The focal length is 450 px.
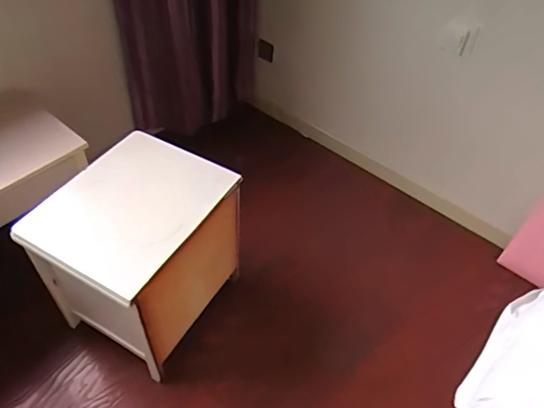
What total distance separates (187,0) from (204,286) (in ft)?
3.11

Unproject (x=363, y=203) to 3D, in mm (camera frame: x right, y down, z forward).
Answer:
(428, -2, 2145)

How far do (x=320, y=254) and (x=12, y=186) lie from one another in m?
1.24

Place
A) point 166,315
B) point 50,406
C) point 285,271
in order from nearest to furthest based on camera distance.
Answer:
1. point 166,315
2. point 50,406
3. point 285,271

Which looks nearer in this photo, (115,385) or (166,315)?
(166,315)

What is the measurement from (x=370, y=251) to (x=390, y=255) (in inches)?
3.71

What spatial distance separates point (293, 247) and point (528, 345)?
1.10 metres

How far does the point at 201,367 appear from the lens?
1.37 m

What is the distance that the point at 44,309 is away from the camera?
1.56 metres

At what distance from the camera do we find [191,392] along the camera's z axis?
1.33m

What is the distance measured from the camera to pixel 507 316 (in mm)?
1084

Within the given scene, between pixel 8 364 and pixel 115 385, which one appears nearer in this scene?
pixel 115 385

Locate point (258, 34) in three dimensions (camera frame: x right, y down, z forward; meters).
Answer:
(-0.056, -0.716, 1.918)

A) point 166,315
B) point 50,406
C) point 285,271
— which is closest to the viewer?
point 166,315

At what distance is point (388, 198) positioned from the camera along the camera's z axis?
2.12 meters

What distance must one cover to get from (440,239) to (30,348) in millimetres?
1643

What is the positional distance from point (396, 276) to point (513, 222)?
2.059ft

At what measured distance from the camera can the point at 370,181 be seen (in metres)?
2.15

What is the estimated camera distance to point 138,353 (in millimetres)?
1325

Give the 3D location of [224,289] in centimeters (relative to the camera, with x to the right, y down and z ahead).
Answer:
(-16.7, 30.0, 159.1)

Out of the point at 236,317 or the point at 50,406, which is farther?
the point at 236,317

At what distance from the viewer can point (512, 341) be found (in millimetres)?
1027

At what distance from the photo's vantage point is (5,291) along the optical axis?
147.9 centimetres
